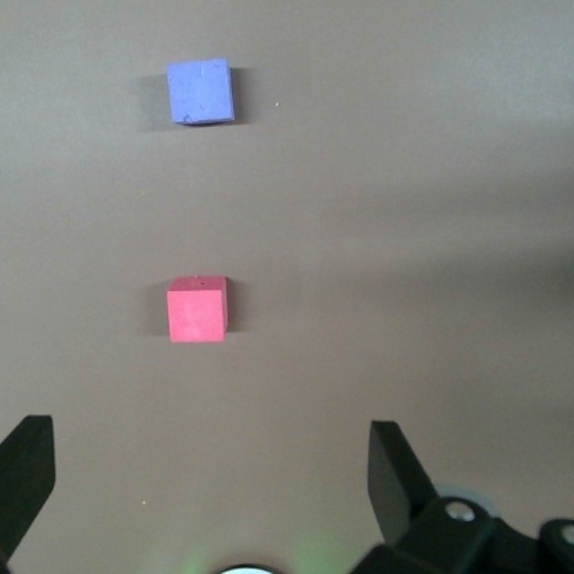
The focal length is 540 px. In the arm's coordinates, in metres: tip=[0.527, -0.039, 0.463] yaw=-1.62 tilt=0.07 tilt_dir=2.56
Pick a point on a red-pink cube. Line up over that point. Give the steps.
Red-pink cube: pixel (196, 298)
Spot straight below the gripper: (251, 242)
Offset right in the picture ≈ -0.059 m
Offset up in the picture ≈ -0.054 m
Picture right, in the arm's axes = (cos(yaw), sin(yaw)) = (cos(-1.62), sin(-1.62)) = (-0.049, -0.999)
Picture up, in the arm's axes = (-sin(yaw), cos(yaw)) = (0.999, -0.049)
Move = offset right × picture right + offset up × picture up = -0.059 × (-0.049, -0.999) + (-0.054) × (0.999, -0.049) = (-0.051, 0.062) m
Target = tip + move = (0.527, -0.039) + (-0.051, 0.062) = (0.476, 0.023) m
Length of the move = √((-0.051)² + 0.062²) = 0.080 m
Lined up to begin with (within 0.02 m)? 0.080 ≥ 0.02, so no
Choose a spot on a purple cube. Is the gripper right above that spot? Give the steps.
Purple cube: pixel (200, 84)
Spot straight below the gripper: (251, 242)
Offset right in the picture ≈ -0.046 m
Offset up in the picture ≈ 0.171 m
Picture right, in the arm's axes = (cos(yaw), sin(yaw)) = (cos(-1.62), sin(-1.62)) = (-0.049, -0.999)
Picture up, in the arm's axes = (-sin(yaw), cos(yaw)) = (0.999, -0.049)
Move = offset right × picture right + offset up × picture up = -0.046 × (-0.049, -0.999) + 0.171 × (0.999, -0.049) = (0.173, 0.038) m
Target = tip + move = (0.527, -0.039) + (0.173, 0.038) = (0.700, -0.001) m
Length of the move = √(0.173² + 0.038²) = 0.177 m
Lined up (within 0.02 m)? 0.177 ≥ 0.02, so no
